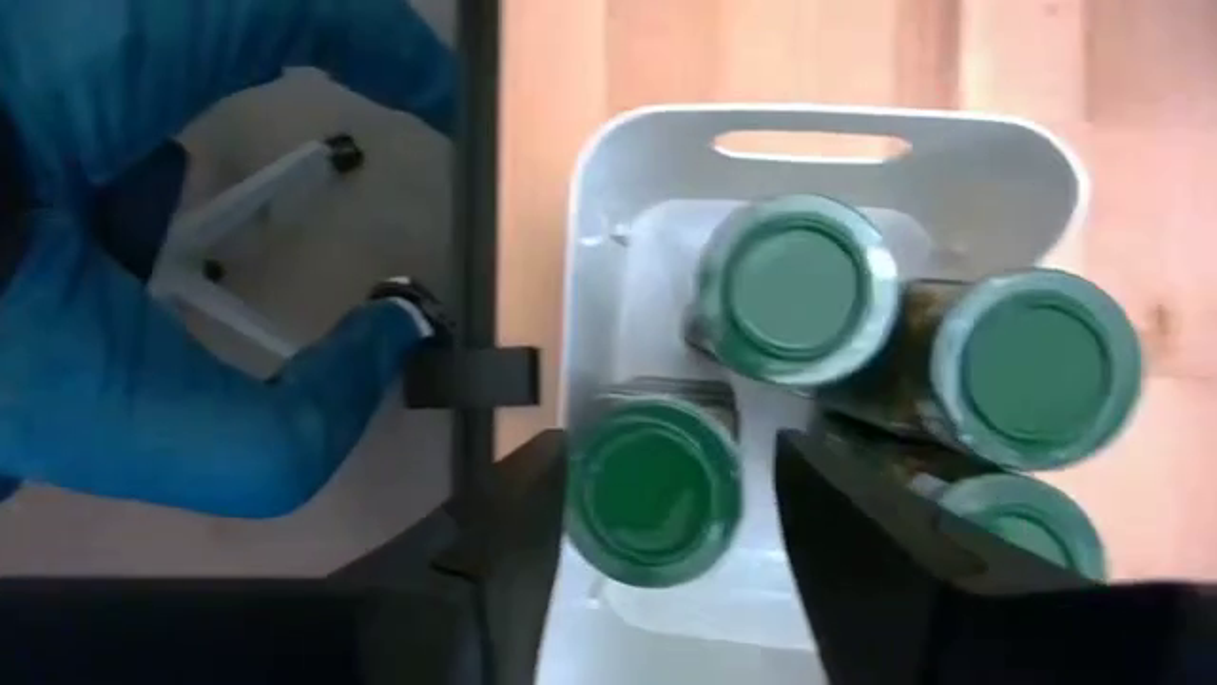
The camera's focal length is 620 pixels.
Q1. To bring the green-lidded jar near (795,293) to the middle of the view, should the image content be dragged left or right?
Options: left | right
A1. left

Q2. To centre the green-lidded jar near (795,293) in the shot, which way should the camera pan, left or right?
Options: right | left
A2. right

